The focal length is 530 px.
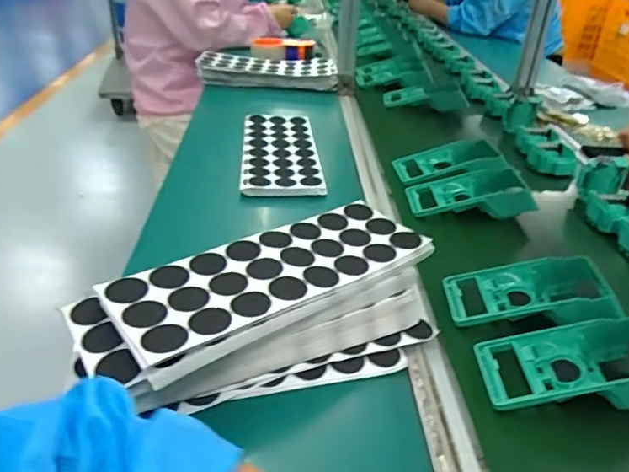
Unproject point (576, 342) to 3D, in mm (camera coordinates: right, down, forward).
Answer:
(265, 108, 518)

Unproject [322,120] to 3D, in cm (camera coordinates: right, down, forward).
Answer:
(2.0, -26.3, 121.1)

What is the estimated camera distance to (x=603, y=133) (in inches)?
43.17

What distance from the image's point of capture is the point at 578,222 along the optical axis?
81.4 cm

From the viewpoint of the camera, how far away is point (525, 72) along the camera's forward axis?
126.5 cm

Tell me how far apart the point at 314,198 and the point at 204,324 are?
39.3 cm

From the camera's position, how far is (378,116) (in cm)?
121.4

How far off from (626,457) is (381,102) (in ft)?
3.033

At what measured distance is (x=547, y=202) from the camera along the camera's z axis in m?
0.911

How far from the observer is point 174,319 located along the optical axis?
1.438 ft

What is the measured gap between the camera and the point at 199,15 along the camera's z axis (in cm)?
146.9

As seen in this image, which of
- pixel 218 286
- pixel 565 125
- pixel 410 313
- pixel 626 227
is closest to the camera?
pixel 218 286

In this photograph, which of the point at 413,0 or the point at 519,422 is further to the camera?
the point at 413,0

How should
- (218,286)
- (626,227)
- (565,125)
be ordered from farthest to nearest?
(565,125) → (626,227) → (218,286)

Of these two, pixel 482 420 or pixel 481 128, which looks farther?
pixel 481 128

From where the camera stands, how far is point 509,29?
2013 mm

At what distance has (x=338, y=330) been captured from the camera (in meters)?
0.506

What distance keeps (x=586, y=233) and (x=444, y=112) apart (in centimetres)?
50.8

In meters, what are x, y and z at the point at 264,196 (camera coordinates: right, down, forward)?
(-0.073, -0.058, 0.792)

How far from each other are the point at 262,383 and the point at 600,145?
0.891 meters

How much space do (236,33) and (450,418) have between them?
1288 millimetres

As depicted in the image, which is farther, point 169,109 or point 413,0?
point 413,0

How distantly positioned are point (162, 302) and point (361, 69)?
1.106 m
